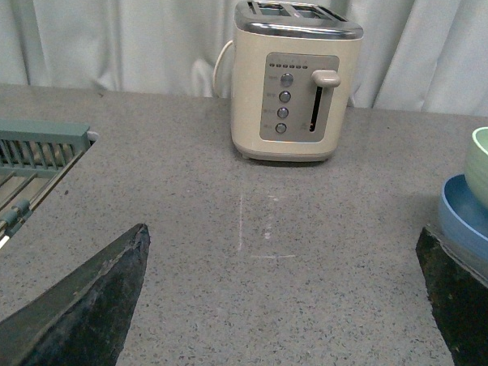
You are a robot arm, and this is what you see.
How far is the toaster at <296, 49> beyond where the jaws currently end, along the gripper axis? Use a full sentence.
Measured along the approach axis, the fingertips are short of the toaster at <296, 49> by 31.8 centimeters.
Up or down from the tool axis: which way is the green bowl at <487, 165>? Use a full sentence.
For pointing at the green bowl at <487, 165>, the required vertical shift in the gripper frame is down.
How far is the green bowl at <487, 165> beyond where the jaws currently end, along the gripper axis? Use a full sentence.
Measured along the approach axis, the fingertips are short of the green bowl at <487, 165> by 16.7 centimeters.
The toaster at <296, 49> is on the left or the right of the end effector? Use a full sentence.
From the hand's current position, the toaster at <296, 49> is to the right.
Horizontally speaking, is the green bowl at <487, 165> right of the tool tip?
yes
